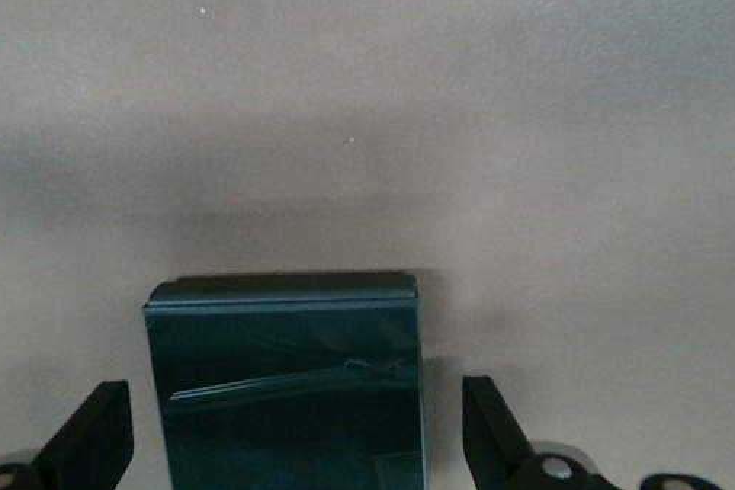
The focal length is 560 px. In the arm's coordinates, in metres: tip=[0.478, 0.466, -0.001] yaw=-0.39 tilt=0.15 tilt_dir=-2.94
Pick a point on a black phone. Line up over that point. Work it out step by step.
Black phone: at (288, 386)
Spot straight below the gripper: (297, 388)
Offset right in the picture ~ 0.002 m
Offset up in the picture ~ 0.015 m
Picture right, in the arm's axes = (cos(yaw), sin(yaw)) = (cos(-0.39), sin(-0.39)) = (0.925, -0.380)
Picture up, in the arm's axes = (-sin(yaw), cos(yaw)) = (0.380, 0.925)
Move = offset right * picture right + offset up * picture up = 0.002 * (0.925, -0.380) + 0.015 * (0.380, 0.925) = (0.008, 0.013) m
New position = tip + move = (0.478, 0.466) + (0.008, 0.013) = (0.486, 0.479) m
Length of the move = sqrt(0.008**2 + 0.013**2) = 0.015 m
Already lined up (within 0.02 m)? 0.015 < 0.02, so yes
